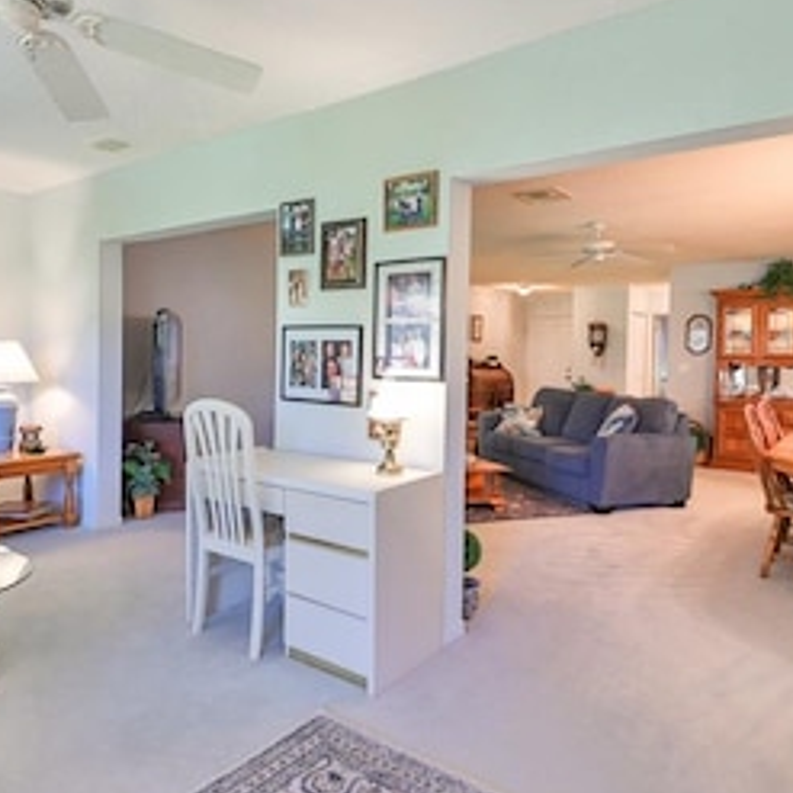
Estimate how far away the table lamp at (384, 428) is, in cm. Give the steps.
Edges: (386, 382), (386, 475)
True span ≈ 38.9 cm
Apparent span = 475 − 382 = 93 px
Focal length ≈ 700 px
Distance from the camera = focal length × true span / apparent span = 700 × 38.9 / 93 = 292.8 cm
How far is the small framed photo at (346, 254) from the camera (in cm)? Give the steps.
Edges: (342, 218), (342, 290)
True span ≈ 33.0 cm
Apparent span = 290 − 218 = 72 px
Distance from the camera = focal length × true span / apparent span = 700 × 33.0 / 72 = 320.8 cm
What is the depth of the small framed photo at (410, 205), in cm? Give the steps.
Edges: (412, 172), (411, 230)
True span ≈ 24.7 cm
Apparent span = √((412 − 411)² + (230 − 172)²) = 58 px
Distance from the camera = focal length × true span / apparent span = 700 × 24.7 / 58 = 298.1 cm
